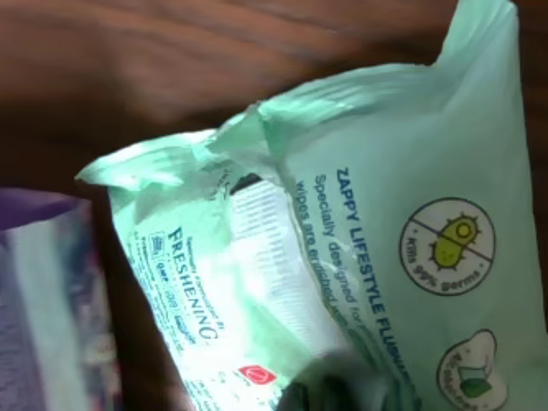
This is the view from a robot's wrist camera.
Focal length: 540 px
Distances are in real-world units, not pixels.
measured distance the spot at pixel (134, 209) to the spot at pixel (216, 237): 2.0 cm
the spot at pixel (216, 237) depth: 8.9 cm
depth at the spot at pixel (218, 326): 9.1 cm
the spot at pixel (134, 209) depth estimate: 9.9 cm
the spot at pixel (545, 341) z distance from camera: 8.8 cm
